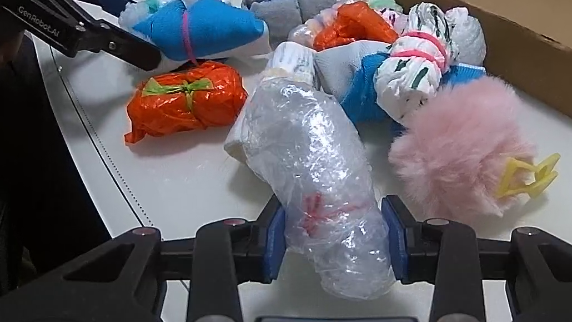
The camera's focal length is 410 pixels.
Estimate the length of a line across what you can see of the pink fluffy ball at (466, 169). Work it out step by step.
Actual span ≈ 5.6 cm
Edge pixels: (440, 89), (481, 214)
Apparent span = sqrt((481 - 440)^2 + (214 - 89)^2) = 132 px
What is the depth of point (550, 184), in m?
0.202
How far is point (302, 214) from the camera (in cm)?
12.2
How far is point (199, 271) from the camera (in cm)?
7.3
